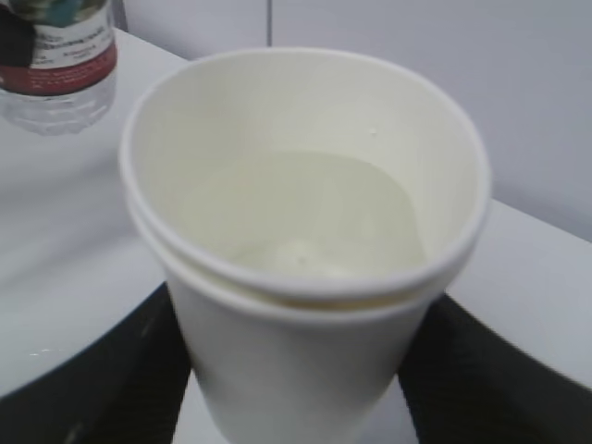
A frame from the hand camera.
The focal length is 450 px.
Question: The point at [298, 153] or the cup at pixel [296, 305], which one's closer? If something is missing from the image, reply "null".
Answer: The cup at pixel [296, 305].

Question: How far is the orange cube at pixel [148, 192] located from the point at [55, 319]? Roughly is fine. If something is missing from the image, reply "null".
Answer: null

